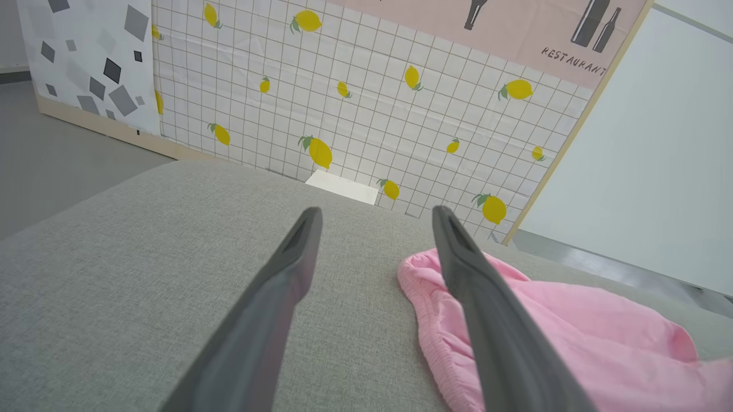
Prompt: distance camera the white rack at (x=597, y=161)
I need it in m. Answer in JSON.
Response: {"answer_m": null}

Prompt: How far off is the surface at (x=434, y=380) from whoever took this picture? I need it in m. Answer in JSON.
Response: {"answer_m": 0.201}

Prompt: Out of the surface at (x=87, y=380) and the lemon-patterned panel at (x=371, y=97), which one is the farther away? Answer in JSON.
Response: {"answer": "lemon-patterned panel at (x=371, y=97)"}

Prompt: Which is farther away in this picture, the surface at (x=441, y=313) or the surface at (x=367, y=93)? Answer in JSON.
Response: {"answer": "surface at (x=367, y=93)"}

